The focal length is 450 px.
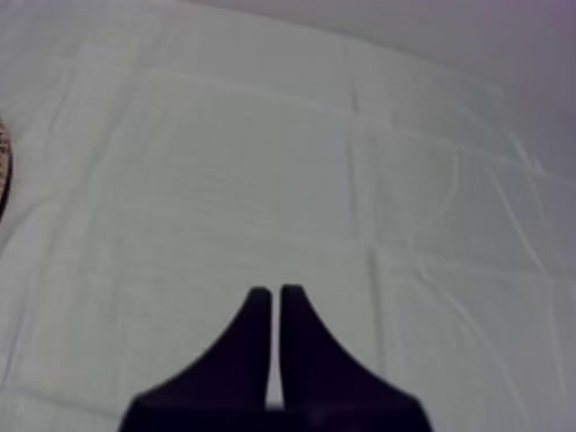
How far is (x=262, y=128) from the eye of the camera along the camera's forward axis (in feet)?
1.400

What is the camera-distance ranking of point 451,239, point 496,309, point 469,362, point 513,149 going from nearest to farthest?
point 469,362 < point 496,309 < point 451,239 < point 513,149

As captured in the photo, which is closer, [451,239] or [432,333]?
[432,333]

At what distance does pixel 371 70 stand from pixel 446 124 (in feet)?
0.398

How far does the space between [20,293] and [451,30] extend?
2.028ft

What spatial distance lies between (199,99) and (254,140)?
79 millimetres

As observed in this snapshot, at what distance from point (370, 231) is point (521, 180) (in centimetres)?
23.8

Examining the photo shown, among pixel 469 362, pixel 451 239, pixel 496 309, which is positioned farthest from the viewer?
pixel 451 239

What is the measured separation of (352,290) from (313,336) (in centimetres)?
24.5

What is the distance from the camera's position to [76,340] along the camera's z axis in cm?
24.9

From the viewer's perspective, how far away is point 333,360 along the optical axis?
0.075 m

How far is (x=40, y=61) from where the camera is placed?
0.429m

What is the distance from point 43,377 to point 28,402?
0.063ft

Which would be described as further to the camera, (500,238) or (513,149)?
(513,149)

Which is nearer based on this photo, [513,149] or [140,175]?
[140,175]

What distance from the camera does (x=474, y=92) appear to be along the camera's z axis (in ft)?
1.932

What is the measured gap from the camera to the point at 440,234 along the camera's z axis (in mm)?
384

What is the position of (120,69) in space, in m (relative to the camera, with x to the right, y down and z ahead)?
(-0.182, -0.159, 0.442)

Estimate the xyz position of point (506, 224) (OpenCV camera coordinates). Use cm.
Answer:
(22.2, 0.9, 41.6)

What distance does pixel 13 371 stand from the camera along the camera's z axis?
0.730ft

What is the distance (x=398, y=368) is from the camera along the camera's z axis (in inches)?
11.32

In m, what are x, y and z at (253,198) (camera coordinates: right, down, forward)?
(-0.028, -0.014, 0.364)

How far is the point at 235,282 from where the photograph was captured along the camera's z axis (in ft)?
0.998
